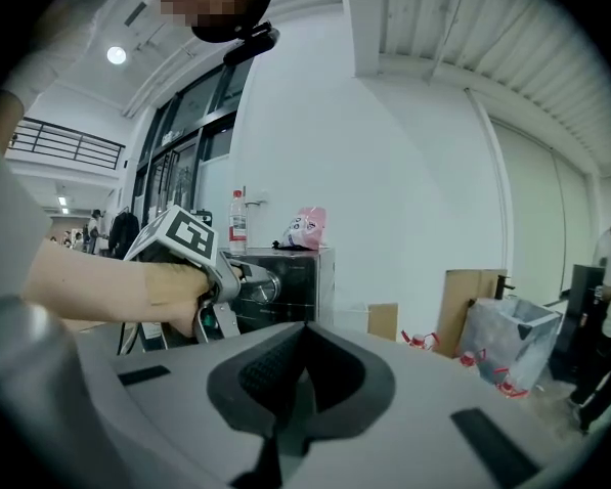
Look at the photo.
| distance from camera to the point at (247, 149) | 119.6 cm |
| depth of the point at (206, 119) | 169.1 cm |
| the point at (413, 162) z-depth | 87.4 cm |
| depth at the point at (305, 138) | 106.2 cm |
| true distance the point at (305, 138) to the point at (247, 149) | 52.7 cm |
